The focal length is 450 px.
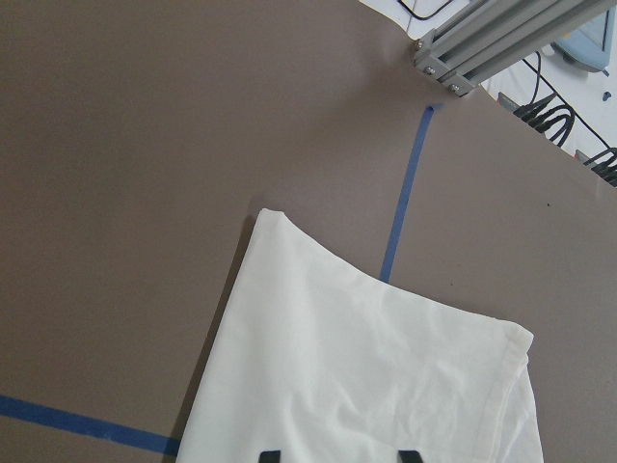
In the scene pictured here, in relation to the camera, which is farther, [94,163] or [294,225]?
[294,225]

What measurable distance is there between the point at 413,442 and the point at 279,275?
0.18 metres

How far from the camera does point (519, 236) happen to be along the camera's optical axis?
0.47 metres

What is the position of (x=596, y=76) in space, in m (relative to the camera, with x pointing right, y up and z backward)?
(0.503, 0.276, -0.780)

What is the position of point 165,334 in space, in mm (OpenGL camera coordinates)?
(-95, -66, -298)

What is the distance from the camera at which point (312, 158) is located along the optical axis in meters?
0.37

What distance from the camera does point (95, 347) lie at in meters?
0.28

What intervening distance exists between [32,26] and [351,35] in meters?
0.26

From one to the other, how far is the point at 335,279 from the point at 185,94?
18.2 cm

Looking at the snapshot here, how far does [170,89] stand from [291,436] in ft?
0.87

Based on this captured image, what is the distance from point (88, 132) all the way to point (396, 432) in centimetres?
32.0

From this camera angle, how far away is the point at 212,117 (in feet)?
1.11

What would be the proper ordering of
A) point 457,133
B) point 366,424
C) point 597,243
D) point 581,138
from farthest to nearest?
1. point 581,138
2. point 597,243
3. point 457,133
4. point 366,424

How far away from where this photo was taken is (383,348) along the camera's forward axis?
373 millimetres

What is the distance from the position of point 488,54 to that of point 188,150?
276 millimetres

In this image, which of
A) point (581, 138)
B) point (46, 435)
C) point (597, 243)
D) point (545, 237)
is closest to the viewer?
point (46, 435)

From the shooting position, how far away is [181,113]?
0.33m

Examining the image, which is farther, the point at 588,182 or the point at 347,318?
the point at 588,182

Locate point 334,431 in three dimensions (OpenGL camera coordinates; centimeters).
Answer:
(1.9, -14.8, -33.7)

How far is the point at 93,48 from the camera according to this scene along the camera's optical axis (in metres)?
0.31

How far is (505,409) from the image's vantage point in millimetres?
423

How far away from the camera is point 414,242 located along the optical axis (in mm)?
406
